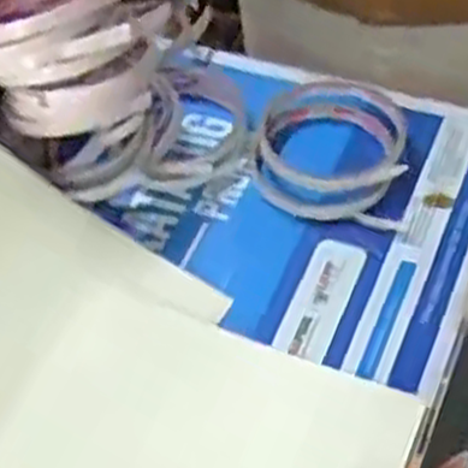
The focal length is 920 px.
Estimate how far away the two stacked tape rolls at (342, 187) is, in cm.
51.7
